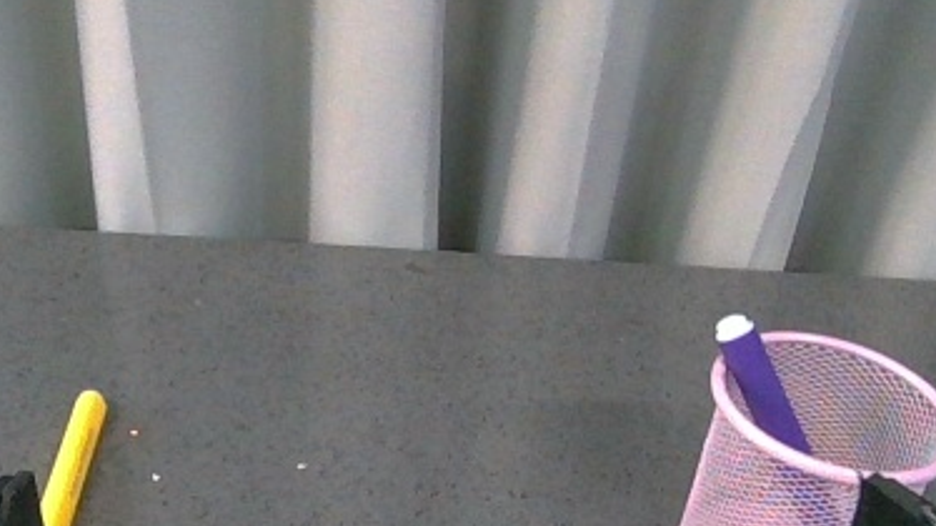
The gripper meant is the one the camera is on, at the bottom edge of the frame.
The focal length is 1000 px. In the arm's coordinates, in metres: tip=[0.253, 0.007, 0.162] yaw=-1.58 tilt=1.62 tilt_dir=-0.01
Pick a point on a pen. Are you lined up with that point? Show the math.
Pen: at (762, 384)
Going straight down, the gripper lands: below the picture
Offset right in the picture ≈ 0.159 m
Offset up in the picture ≈ 0.246 m
Picture right, in the arm's axes = (cos(yaw), sin(yaw)) = (cos(-1.58), sin(-1.58)) = (-0.009, -1.000)
Picture up, in the arm's axes = (-sin(yaw), cos(yaw)) = (1.000, -0.009)
Move = offset right × picture right + offset up × picture up = 0.159 × (-0.009, -1.000) + 0.246 × (1.000, -0.009) = (0.245, -0.161) m
New position = tip + move = (0.253, 0.007) + (0.245, -0.161) = (0.498, -0.154) m
Distance to move = √(0.245² + (-0.161)²) = 0.293 m
Lined up (within 0.02 m)? 0.293 ≥ 0.02, so no
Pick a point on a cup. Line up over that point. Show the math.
Cup: at (802, 492)
Going straight down, the gripper lands: below the picture
Offset right in the picture ≈ 0.162 m
Offset up in the picture ≈ 0.206 m
Picture right, in the arm's axes = (cos(yaw), sin(yaw)) = (cos(-1.58), sin(-1.58)) = (-0.009, -1.000)
Picture up, in the arm's axes = (-sin(yaw), cos(yaw)) = (1.000, -0.009)
Move = offset right × picture right + offset up × picture up = 0.162 × (-0.009, -1.000) + 0.206 × (1.000, -0.009) = (0.205, -0.164) m
New position = tip + move = (0.253, 0.007) + (0.205, -0.164) = (0.458, -0.157) m
Distance to move = √(0.205² + (-0.164)²) = 0.263 m
Lined up before moving (within 0.02 m)? 0.263 ≥ 0.02, so no
